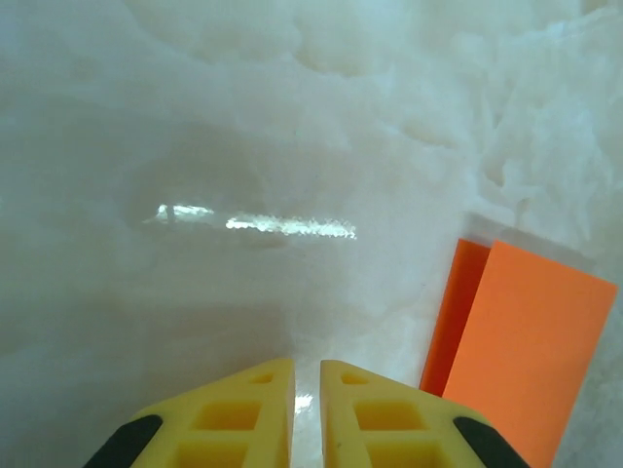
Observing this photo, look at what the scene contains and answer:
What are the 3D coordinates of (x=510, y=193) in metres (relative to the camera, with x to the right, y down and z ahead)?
(0.074, -0.016, 0.137)

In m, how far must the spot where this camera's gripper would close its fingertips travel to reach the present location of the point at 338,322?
0.020

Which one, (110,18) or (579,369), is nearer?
(110,18)

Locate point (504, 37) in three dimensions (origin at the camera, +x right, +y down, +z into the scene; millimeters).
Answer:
(65, -65, 123)

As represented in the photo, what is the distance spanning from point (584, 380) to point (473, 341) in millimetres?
104

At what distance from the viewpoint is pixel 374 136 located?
0.343 feet

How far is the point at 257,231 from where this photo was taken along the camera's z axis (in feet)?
0.302

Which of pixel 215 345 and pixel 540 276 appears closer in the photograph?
pixel 215 345

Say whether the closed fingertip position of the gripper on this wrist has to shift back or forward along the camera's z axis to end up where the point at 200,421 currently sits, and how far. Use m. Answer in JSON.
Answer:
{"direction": "back", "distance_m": 0.026}

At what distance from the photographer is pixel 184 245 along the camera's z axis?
3.31 inches

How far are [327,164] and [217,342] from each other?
5.2 centimetres

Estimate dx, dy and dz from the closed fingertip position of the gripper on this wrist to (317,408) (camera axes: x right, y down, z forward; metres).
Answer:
(0.003, 0.014, 0.015)

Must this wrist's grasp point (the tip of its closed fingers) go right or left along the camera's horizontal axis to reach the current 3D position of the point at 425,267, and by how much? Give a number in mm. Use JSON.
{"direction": "right", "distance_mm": 38}

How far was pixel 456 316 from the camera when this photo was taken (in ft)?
0.432

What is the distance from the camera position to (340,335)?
0.358ft

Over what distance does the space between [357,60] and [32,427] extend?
10.9 cm

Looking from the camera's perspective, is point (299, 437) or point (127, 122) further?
point (299, 437)

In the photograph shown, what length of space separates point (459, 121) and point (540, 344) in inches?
3.83

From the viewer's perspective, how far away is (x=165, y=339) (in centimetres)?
8.5

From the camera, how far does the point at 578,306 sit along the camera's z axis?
0.527ft

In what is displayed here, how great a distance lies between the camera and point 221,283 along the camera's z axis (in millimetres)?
90

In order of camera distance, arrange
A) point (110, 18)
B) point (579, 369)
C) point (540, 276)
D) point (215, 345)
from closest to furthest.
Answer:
point (110, 18) → point (215, 345) → point (540, 276) → point (579, 369)

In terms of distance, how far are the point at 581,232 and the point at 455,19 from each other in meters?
0.112

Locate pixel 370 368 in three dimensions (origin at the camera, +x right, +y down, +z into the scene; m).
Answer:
(0.020, 0.040, 0.117)

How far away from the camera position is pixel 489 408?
0.465ft

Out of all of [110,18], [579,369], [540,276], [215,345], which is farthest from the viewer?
[579,369]

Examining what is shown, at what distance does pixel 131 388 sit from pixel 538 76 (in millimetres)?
159
